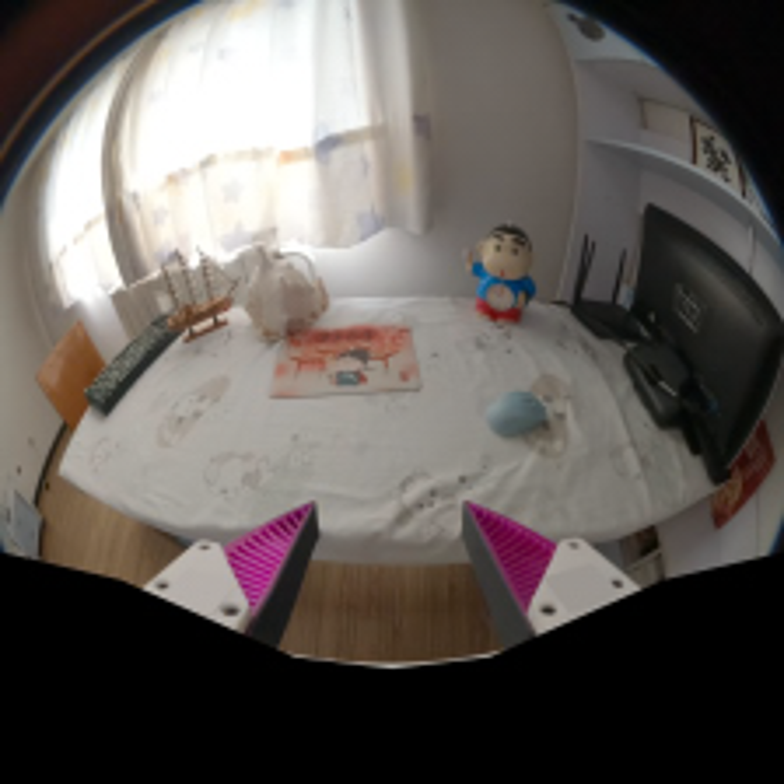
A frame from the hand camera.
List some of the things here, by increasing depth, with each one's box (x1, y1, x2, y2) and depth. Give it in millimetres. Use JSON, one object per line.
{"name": "light blue computer mouse", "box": [486, 392, 546, 438], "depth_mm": 424}
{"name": "cartoon boy figurine", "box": [466, 224, 536, 322], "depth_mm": 539}
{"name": "cartoon boy figurine", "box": [329, 346, 371, 385], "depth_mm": 555}
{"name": "red illustrated placemat", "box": [270, 326, 420, 399], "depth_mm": 569}
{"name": "white plastic bag", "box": [242, 245, 329, 343], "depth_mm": 582}
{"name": "wooden model ship", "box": [161, 252, 238, 343], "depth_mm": 594}

